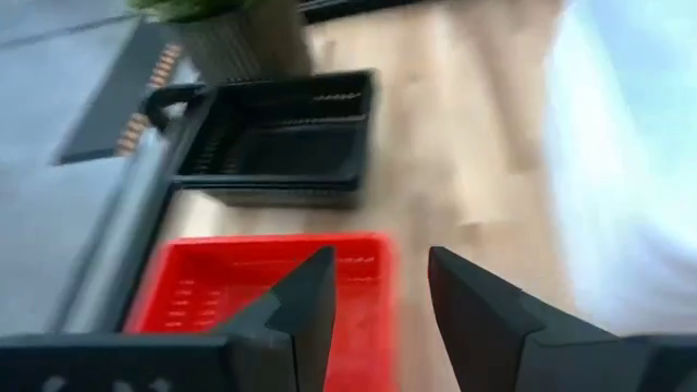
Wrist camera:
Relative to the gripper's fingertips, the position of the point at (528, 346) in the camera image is lower.
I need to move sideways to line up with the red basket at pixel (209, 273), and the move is 11.7 cm left.
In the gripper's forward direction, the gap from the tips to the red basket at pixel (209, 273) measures 13.1 cm.
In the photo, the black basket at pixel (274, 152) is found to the left of the gripper.
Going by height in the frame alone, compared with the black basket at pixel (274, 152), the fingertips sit lower.
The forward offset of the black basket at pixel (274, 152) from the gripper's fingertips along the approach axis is 23.9 cm.
